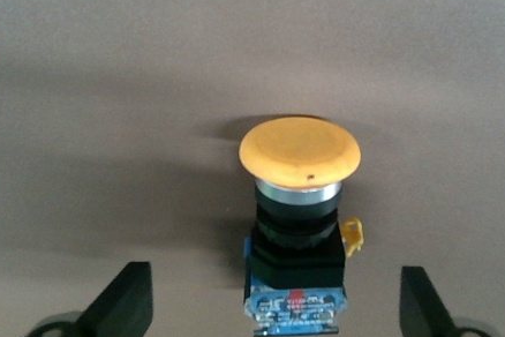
Prompt: How much lateral travel brings the tool tip in line with the button near column 299, row 184 in m?
Response: Right by 0.009 meters.

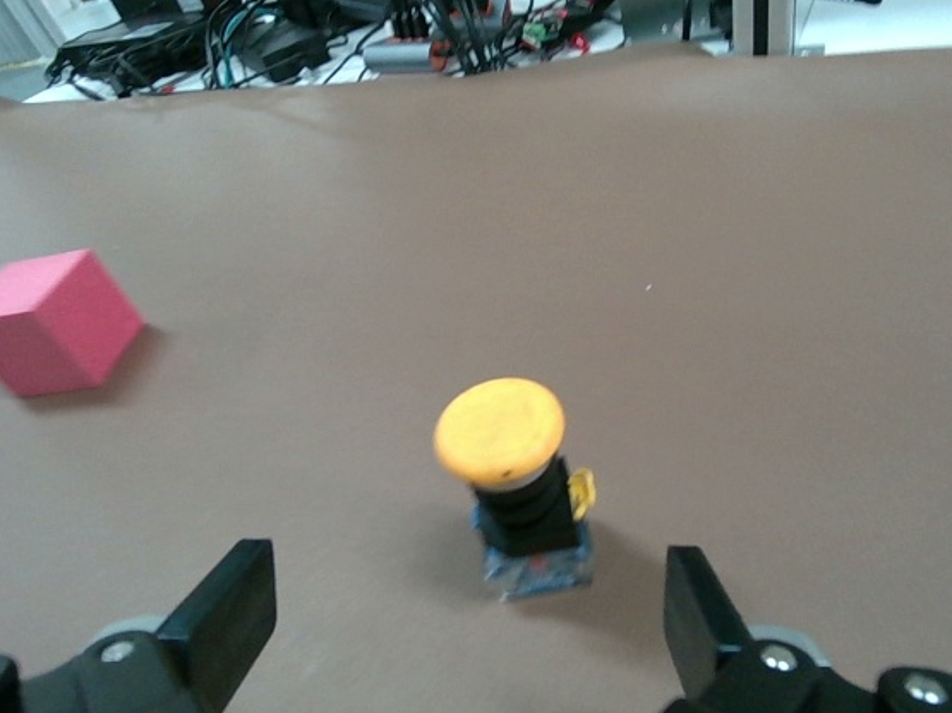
Prompt: How much lateral travel brings the tool tip in line with the button near column 517, row 485 in m?
Response: Right by 0.011 meters.

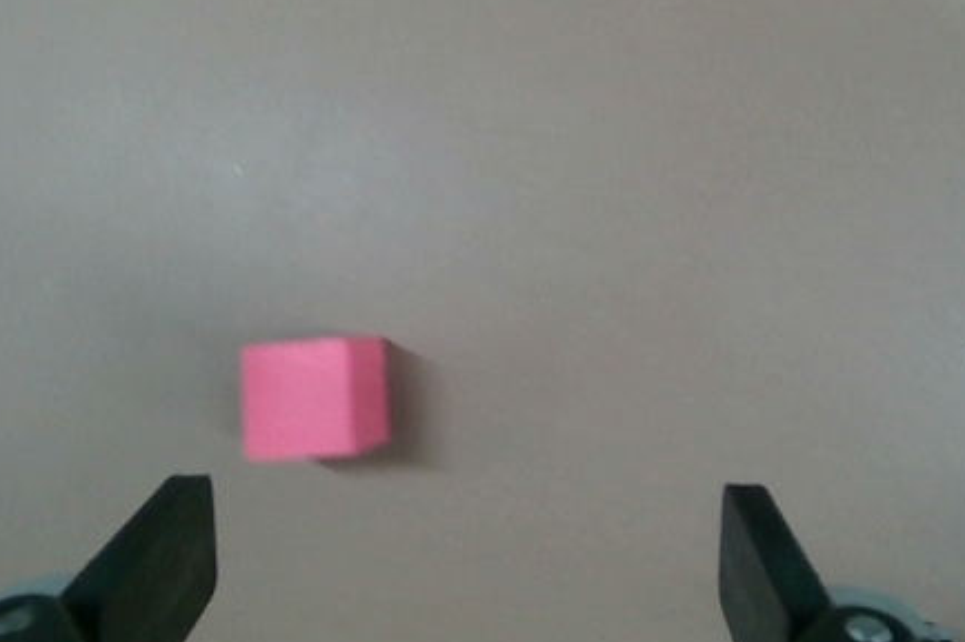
Prompt: How much lateral travel brings the tool tip in line with the red cube near column 316, row 398 in m?
Response: Left by 0.096 meters.

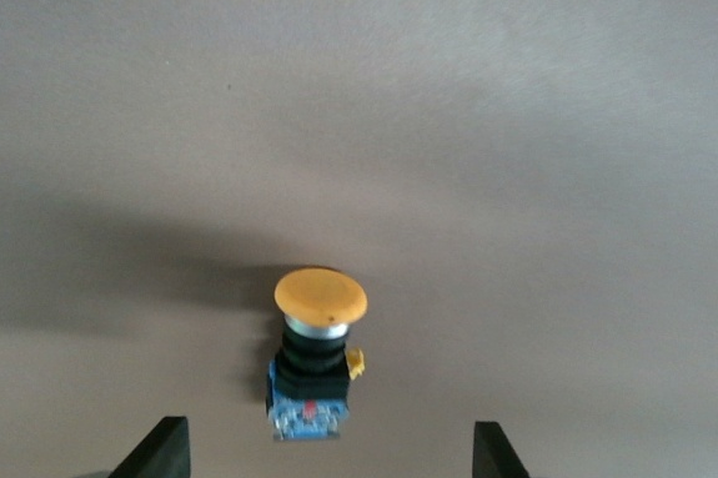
Prompt: How much lateral travel brings the tool tip in line with the button near column 312, row 356 in m?
Response: Left by 0.010 meters.

